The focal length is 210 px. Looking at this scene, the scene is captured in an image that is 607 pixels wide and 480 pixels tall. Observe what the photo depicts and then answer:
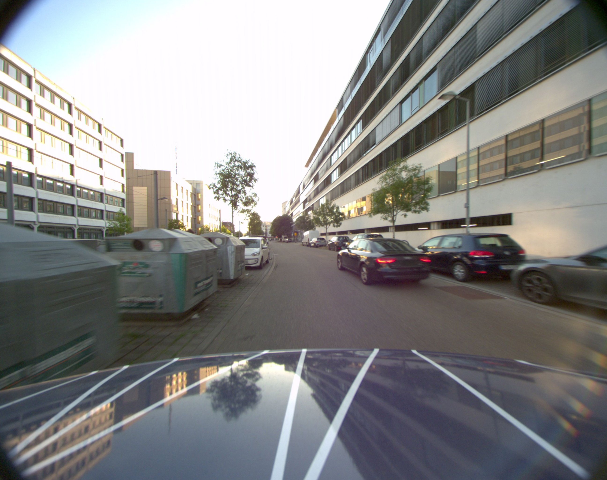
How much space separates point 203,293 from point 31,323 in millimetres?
2712

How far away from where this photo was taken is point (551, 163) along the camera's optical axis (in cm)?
881

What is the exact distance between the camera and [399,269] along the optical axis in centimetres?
504

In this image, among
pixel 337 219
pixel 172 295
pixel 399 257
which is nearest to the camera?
pixel 172 295

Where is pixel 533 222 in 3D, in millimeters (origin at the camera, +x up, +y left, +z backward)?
(901, -10210, -9504)

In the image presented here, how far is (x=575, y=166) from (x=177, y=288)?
13.8 meters

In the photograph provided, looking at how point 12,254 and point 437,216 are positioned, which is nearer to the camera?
point 12,254

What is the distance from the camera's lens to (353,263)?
7.17 m

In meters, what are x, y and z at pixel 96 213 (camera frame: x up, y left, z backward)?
(5.24, 37.51, -38.35)

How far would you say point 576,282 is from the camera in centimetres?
364

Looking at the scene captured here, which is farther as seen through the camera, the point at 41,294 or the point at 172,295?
the point at 172,295

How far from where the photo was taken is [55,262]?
1837 millimetres

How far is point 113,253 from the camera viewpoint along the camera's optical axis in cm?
329

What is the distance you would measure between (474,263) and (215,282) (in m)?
6.92

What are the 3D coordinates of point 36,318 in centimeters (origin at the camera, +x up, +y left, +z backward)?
(-55, 192, -153)

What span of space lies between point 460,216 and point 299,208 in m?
67.0

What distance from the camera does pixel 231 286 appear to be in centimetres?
664

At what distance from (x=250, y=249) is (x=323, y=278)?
387cm

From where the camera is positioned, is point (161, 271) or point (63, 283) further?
point (161, 271)

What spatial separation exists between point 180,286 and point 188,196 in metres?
83.7

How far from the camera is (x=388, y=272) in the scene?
5178 mm

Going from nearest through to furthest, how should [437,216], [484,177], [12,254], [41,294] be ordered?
[41,294]
[12,254]
[484,177]
[437,216]

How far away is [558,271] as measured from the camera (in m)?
4.03
